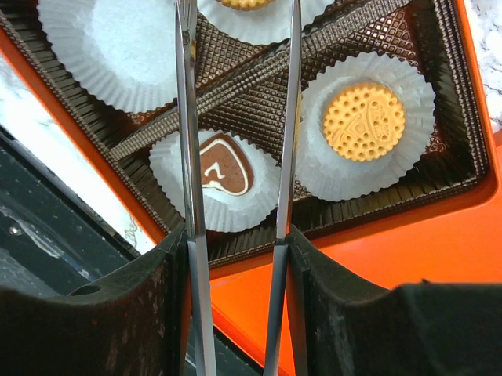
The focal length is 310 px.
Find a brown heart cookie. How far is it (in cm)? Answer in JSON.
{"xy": [225, 168], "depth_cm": 21.9}
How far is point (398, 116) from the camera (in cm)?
17.8
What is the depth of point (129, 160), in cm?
20.5
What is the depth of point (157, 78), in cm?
20.2
